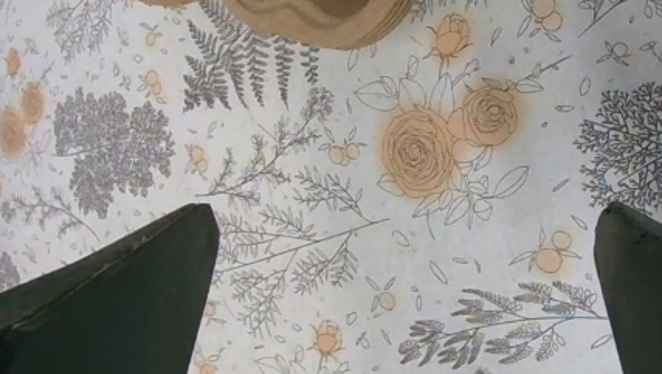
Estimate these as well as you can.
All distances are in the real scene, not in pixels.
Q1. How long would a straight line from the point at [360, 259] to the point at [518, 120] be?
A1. Approx. 0.113 m

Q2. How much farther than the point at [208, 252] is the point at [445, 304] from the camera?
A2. Approx. 0.162 m

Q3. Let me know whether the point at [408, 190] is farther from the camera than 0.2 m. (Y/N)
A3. Y

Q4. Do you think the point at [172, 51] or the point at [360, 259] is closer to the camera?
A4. The point at [360, 259]

